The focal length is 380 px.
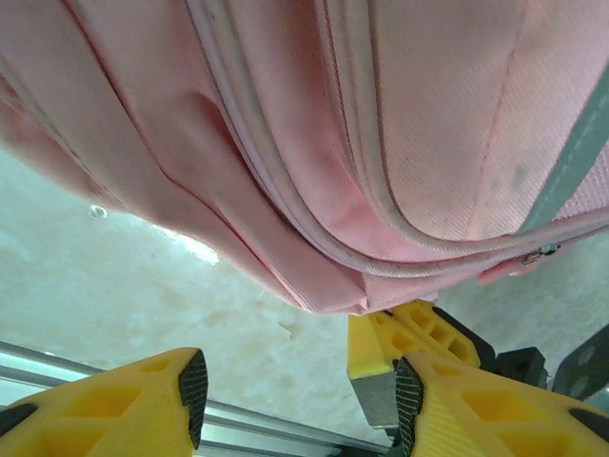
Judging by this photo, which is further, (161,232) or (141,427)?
(161,232)

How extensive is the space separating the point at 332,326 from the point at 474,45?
0.242 m

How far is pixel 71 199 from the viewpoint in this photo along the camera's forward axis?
6.42 inches

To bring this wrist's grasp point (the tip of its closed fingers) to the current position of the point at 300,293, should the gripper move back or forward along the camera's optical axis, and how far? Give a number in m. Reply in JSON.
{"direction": "forward", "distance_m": 0.036}

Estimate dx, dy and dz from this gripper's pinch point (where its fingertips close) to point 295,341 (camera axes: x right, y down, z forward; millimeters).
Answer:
(-3, 49, 192)

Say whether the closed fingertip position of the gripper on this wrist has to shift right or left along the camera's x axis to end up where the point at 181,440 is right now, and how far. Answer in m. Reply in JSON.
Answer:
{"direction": "left", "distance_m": 0.025}

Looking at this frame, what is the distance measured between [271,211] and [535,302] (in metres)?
0.418

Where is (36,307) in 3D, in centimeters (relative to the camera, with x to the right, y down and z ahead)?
(-13.2, 3.8, 18.6)

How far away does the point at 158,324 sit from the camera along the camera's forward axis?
223mm

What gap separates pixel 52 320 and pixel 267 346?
0.140m

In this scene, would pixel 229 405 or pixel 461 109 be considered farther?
pixel 229 405

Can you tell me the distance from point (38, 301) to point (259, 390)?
0.183m

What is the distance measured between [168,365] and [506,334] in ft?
1.512

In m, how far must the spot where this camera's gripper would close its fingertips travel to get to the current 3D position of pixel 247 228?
0.043

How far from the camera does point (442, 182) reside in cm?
10.3

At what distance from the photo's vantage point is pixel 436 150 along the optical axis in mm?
96

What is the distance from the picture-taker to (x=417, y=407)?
0.261ft

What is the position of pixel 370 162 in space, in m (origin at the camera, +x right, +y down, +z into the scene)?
(0.019, -0.018, 0.096)

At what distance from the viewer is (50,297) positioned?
0.611 feet

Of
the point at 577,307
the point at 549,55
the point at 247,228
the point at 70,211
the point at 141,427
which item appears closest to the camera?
the point at 141,427

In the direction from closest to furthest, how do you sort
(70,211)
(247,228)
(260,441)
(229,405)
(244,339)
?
1. (247,228)
2. (70,211)
3. (244,339)
4. (229,405)
5. (260,441)

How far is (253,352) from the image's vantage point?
0.275 meters

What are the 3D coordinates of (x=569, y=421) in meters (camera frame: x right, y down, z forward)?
(0.044, 0.031, 0.061)

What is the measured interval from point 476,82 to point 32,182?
0.166 meters

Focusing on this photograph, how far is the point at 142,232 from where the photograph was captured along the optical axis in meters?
0.185

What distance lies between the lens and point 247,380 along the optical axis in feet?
0.954
